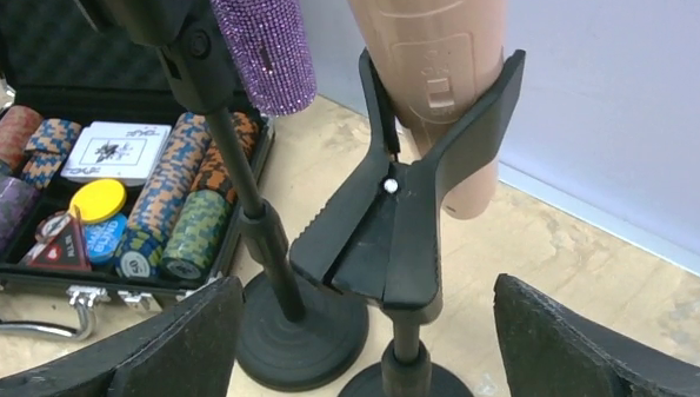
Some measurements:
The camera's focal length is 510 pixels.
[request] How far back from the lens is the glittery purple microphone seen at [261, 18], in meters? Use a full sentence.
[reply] The estimated depth of the glittery purple microphone seen at [261, 18] from the camera is 0.227 m.
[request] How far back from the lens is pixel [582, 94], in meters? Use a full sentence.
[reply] The estimated depth of pixel [582, 94] from the camera is 0.415 m.
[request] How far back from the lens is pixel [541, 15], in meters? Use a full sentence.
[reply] The estimated depth of pixel [541, 15] from the camera is 0.397 m.
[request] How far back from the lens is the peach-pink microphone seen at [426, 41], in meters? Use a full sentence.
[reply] The estimated depth of the peach-pink microphone seen at [426, 41] from the camera is 0.116 m.
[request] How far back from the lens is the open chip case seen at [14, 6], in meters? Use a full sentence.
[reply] The estimated depth of the open chip case seen at [14, 6] from the camera is 0.525 m.
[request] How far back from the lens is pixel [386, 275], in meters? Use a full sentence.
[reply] The estimated depth of pixel [386, 275] from the camera is 0.122 m.
